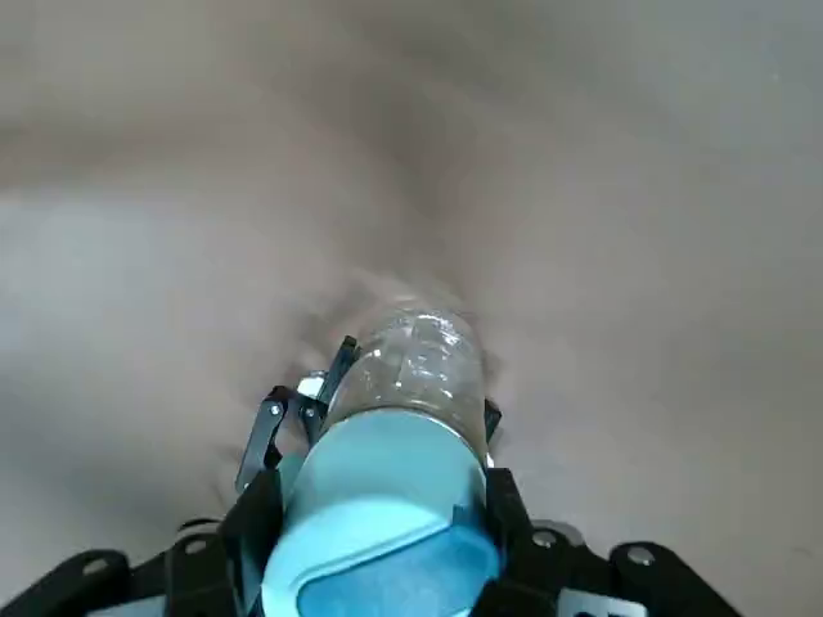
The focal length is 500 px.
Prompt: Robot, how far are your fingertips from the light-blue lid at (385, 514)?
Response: About 3.6 cm straight-line.

